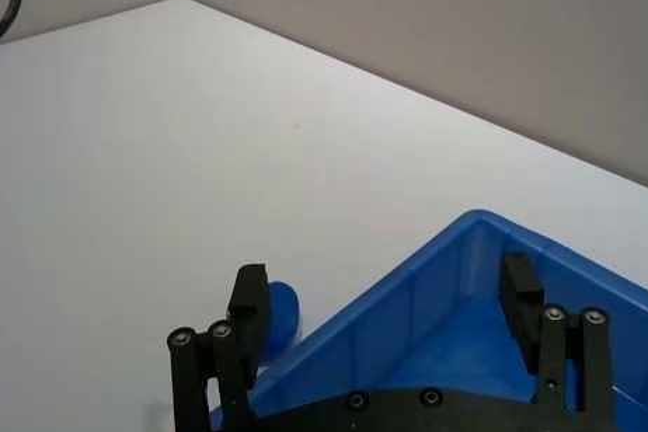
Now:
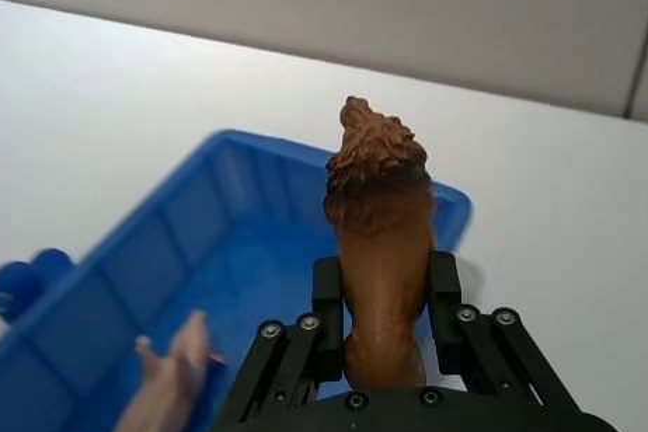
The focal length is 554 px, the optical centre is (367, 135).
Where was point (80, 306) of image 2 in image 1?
[324, 362]
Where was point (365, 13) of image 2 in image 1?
[621, 112]
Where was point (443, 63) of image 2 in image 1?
out of view
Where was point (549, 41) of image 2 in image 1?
out of view
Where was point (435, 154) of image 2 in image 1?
out of view
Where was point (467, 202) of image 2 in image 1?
out of view
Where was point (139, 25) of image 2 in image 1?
[370, 72]
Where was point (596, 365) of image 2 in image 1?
out of view
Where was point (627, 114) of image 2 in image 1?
out of view
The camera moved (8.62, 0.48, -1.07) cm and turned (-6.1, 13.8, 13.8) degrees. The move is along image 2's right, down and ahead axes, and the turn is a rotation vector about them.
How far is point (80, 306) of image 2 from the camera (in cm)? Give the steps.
Same point in image 1: (324, 362)
Lens distortion: small
With the camera's turn undone = (324, 362) rotated by (6.1, -13.8, -13.8) degrees = (240, 323)
Parallax in x = 240 - 80 = 160 px
Pixels from centre = 240 - 367 = -127 px
Depth = (focal length × move right - pixels from centre × move ahead) / parallax = (554 × 8.62 - (-127) × (-1.07)) / 160 = (4775.48 - 135.89) / 160 = 4639.59 / 160 = 29.0 cm
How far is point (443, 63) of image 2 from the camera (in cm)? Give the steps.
Same point in image 1: out of view, so can't triangulate
Estimated depth ≈ 51.3 cm
